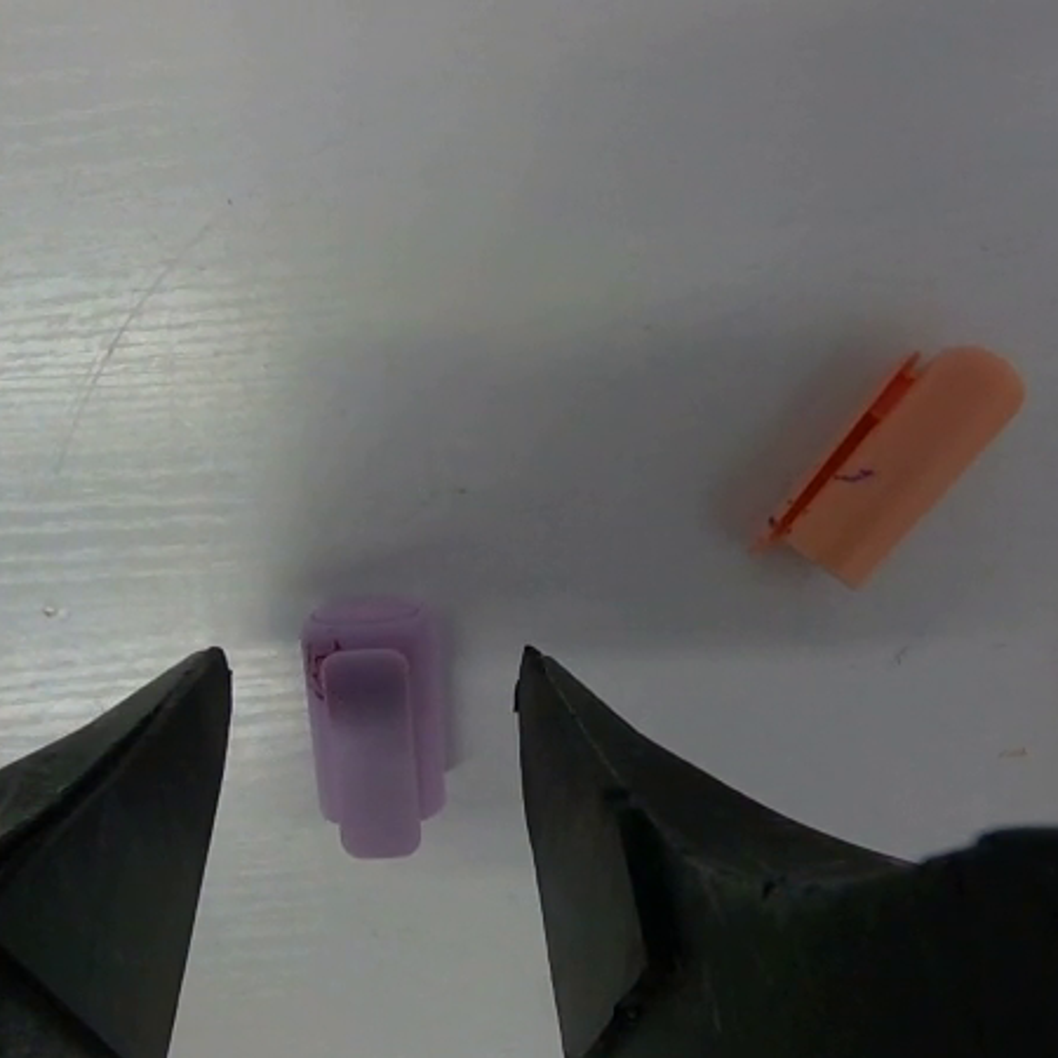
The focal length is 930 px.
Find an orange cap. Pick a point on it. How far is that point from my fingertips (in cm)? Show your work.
Where the fingertips would meet: pixel (369, 675), depth: about 14.9 cm
Orange cap: pixel (889, 464), depth: about 13.9 cm
Forward = object depth - fingertip depth = 13.9 - 14.9 = -1.0 cm
Right of the fingertips: about 7.9 cm
Down from the fingertips: about -3.3 cm
Straight-line distance = sqrt(forward^2 + right^2 + down^2) = sqrt((-1.0)^2 + 7.9^2 + (-3.3)^2) = 8.6 cm
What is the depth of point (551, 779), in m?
0.112
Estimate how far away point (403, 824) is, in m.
0.165
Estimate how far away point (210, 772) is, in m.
0.136
